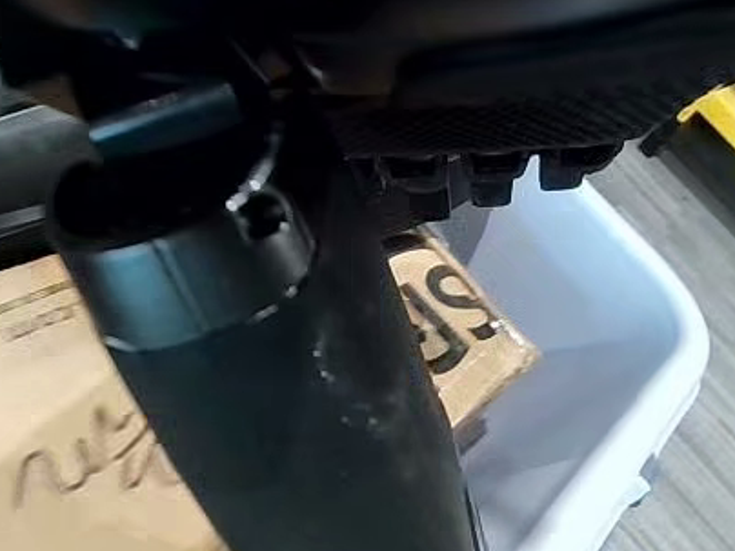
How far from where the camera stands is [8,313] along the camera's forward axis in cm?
19.2

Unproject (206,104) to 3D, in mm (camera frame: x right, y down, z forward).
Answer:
(-15, -16, 57)

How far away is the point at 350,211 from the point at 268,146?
1.2 centimetres

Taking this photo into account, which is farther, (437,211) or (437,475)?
(437,211)

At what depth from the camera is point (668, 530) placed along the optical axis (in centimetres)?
72.1

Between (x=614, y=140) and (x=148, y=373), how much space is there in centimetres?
6.0

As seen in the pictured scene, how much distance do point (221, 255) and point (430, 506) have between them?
4.3 cm

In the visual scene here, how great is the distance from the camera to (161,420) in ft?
0.206

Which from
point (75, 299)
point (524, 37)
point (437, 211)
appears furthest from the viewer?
point (75, 299)

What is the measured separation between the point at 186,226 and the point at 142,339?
0.041 ft

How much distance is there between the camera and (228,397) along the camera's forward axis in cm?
5.9

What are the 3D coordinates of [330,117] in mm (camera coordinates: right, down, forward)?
(-4, -18, 66)

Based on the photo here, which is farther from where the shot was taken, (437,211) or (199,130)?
(437,211)

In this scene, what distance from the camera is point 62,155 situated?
0.248 m

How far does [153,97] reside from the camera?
0.191 ft

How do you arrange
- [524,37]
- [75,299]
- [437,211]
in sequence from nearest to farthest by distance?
[524,37] < [437,211] < [75,299]

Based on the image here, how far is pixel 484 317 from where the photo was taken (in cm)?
21.7

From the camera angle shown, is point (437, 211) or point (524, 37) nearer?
point (524, 37)

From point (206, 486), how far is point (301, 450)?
1.3 cm

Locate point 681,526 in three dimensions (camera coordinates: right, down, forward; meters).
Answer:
(0.464, 0.369, 0.730)

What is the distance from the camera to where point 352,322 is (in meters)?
0.062

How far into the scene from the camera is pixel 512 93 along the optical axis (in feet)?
0.192

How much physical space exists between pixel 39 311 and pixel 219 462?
15.8 centimetres
